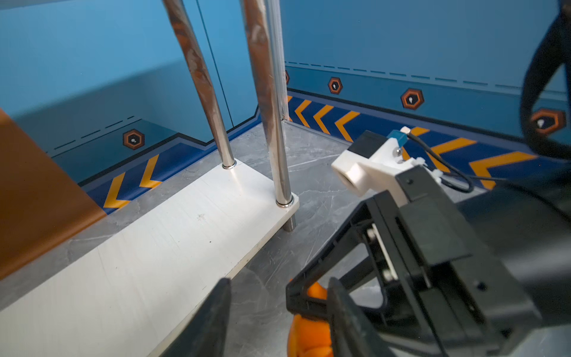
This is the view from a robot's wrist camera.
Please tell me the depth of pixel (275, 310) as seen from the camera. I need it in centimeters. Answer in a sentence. Its depth is about 27.9cm.
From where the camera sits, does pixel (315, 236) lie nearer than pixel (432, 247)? No
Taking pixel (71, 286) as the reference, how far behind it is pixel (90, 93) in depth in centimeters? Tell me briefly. Roughly 11.8cm.
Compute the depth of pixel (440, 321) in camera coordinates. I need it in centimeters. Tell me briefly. Maybe 7.4cm.
